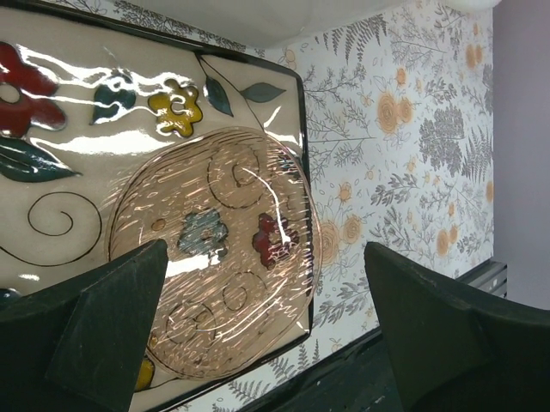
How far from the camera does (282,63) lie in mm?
269

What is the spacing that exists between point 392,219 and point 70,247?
0.327 meters

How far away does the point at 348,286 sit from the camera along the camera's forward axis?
334 mm

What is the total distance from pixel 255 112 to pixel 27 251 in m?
0.159

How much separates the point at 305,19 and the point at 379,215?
23.7 cm

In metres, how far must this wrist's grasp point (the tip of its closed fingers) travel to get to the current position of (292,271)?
0.115

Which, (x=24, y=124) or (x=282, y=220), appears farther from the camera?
(x=282, y=220)

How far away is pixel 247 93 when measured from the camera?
23.0 centimetres

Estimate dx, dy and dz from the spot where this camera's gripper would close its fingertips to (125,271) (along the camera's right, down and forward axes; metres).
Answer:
(-0.044, 0.002, -0.042)

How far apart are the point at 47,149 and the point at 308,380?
10.74 inches

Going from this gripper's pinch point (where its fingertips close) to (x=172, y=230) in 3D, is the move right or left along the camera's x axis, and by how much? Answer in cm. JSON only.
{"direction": "left", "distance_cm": 5.6}

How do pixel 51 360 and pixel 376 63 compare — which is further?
pixel 376 63

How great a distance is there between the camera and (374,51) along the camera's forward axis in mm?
353

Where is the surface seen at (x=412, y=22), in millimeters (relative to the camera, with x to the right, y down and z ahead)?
(175, -227, 405)

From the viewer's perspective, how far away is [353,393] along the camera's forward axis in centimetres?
34.7

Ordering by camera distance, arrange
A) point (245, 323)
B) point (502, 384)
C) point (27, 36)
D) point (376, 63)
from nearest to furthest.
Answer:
point (502, 384) → point (27, 36) → point (245, 323) → point (376, 63)

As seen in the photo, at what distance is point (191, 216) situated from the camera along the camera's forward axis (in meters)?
0.210

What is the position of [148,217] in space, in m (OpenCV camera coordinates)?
(-0.068, 0.005, 0.192)

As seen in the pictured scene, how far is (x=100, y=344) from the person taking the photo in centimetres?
9.2

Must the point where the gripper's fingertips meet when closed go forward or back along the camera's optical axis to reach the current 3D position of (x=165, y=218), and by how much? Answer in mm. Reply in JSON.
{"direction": "forward", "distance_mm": 50}

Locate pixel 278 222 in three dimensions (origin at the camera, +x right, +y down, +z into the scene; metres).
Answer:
(0.008, 0.010, 0.253)

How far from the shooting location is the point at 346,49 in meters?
0.322

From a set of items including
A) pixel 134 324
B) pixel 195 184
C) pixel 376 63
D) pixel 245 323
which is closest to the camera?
pixel 134 324

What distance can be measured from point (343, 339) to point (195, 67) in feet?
0.910

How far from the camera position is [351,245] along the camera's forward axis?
1.101ft

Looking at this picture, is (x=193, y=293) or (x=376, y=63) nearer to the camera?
(x=193, y=293)

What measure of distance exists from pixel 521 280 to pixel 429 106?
449mm
